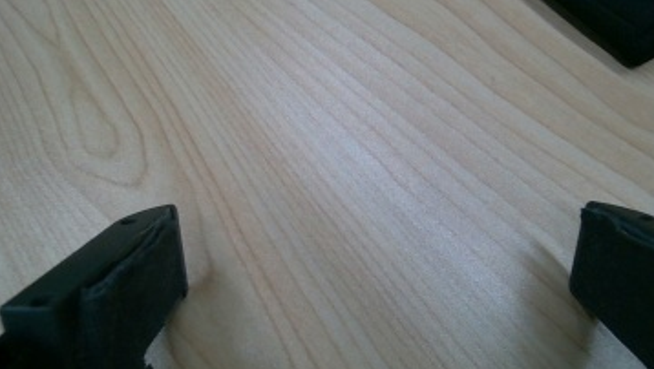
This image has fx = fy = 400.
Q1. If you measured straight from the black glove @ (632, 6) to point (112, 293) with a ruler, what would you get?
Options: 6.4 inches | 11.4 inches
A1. 6.4 inches

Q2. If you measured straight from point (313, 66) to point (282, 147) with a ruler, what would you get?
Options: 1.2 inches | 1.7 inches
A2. 1.2 inches

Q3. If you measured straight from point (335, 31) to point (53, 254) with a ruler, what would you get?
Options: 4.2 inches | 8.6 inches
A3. 4.2 inches

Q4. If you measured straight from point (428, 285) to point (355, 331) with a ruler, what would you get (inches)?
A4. 0.8 inches

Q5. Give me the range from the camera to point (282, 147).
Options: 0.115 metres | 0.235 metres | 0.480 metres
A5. 0.115 metres

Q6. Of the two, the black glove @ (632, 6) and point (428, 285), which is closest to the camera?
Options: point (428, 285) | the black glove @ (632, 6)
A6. point (428, 285)

